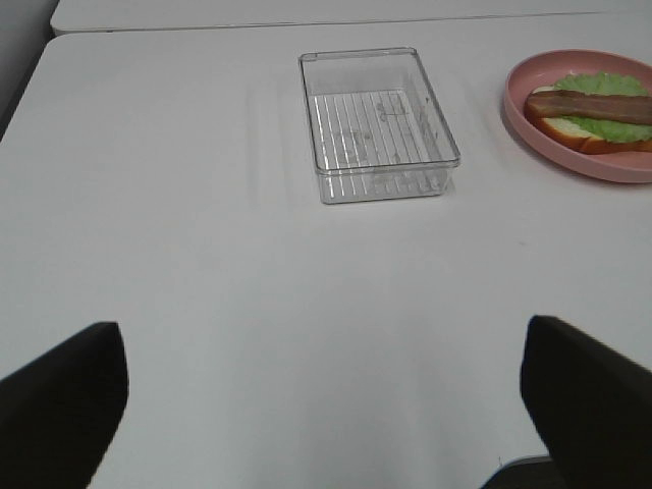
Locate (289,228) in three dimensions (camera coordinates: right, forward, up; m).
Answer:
(-0.031, 0.460, -0.006)

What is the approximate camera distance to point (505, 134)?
1.801ft

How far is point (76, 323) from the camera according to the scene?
395mm

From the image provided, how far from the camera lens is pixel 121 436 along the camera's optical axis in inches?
13.40

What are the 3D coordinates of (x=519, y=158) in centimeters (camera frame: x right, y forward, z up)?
(20.2, 52.5, 6.6)

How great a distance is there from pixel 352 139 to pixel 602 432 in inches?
18.44

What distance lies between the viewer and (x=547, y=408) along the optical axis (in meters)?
0.111

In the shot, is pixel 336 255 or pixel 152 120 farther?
pixel 152 120

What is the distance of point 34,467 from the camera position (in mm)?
85

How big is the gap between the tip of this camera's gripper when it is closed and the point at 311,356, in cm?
26.7

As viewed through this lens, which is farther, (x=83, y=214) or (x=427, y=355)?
(x=83, y=214)

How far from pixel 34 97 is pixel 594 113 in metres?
0.614

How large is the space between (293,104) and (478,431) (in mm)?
391

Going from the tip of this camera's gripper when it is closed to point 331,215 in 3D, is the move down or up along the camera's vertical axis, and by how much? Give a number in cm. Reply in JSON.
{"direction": "up", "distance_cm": 3.8}

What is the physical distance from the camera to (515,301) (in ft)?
1.354

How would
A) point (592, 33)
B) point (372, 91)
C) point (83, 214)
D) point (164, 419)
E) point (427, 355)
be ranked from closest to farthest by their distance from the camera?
point (164, 419), point (427, 355), point (83, 214), point (372, 91), point (592, 33)

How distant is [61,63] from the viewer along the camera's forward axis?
627 millimetres

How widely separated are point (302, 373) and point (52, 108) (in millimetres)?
424

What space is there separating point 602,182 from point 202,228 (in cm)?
39.2

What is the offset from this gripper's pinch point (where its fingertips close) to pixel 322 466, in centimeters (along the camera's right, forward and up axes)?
(-0.1, 20.8, -12.7)

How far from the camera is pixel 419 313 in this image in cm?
40.4

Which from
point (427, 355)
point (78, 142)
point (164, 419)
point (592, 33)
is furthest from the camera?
point (592, 33)

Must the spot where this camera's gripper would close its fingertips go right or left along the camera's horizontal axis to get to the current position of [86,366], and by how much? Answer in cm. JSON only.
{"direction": "left", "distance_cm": 4.7}

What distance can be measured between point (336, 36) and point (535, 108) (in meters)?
0.281

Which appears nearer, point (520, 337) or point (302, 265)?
point (520, 337)

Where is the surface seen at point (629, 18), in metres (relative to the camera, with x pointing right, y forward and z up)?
(0.429, 0.714, 0.286)

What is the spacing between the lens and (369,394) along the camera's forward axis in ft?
1.180
